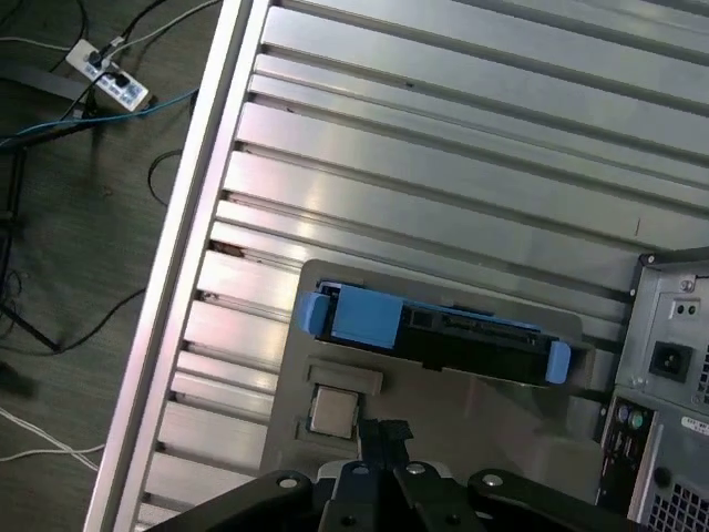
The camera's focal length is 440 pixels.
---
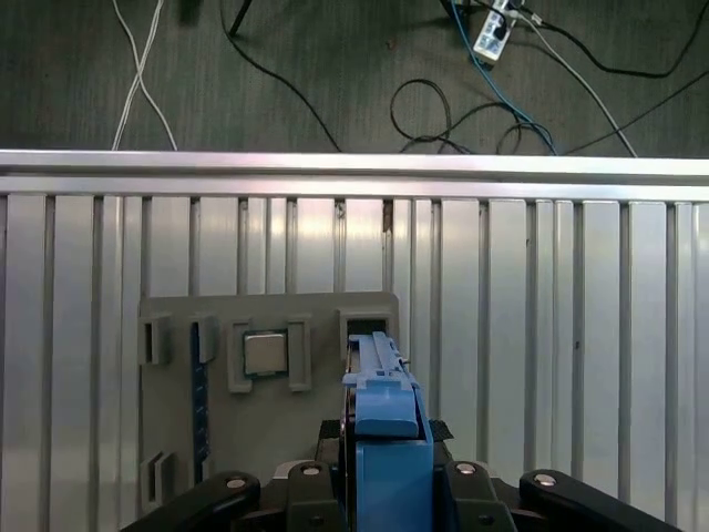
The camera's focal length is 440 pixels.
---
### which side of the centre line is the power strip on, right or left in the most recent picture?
right

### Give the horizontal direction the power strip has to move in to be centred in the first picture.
right

